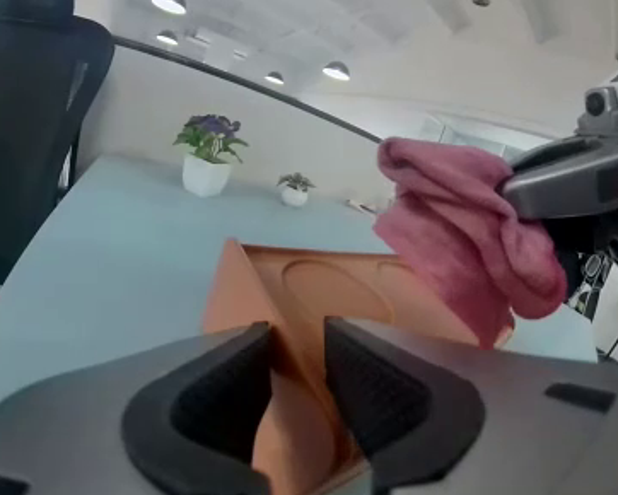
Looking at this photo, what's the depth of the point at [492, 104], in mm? Approximately 2960 millimeters
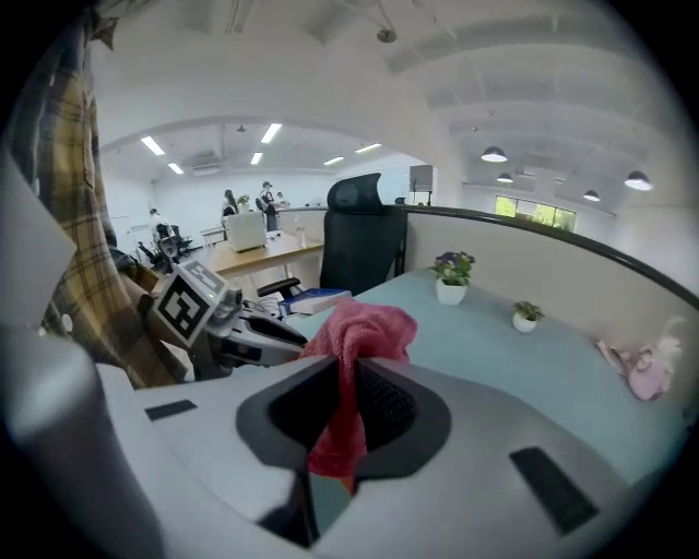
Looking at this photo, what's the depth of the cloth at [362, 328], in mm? Approximately 109 millimeters
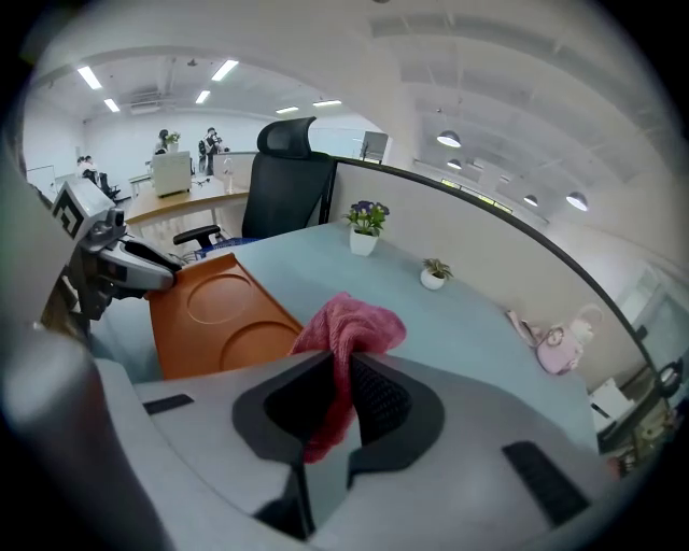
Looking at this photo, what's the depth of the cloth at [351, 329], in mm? Approximately 105 millimeters
